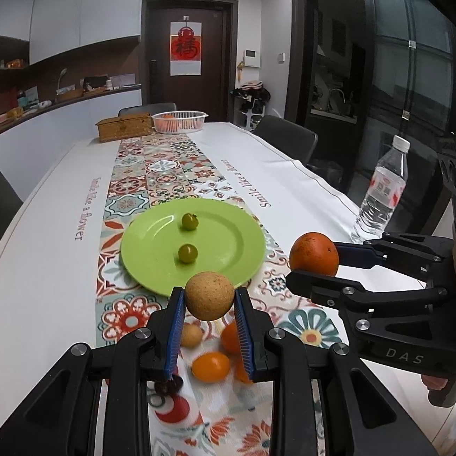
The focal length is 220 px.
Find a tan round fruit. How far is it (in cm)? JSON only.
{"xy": [209, 295], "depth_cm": 10.7}
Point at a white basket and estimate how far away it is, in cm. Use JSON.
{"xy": [179, 122], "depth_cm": 84.8}
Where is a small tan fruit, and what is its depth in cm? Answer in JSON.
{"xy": [191, 335], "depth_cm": 20.6}
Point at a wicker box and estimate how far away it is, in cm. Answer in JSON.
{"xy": [124, 127], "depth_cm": 82.4}
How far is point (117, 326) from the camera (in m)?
0.230
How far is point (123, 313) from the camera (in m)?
0.243
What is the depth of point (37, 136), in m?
1.123
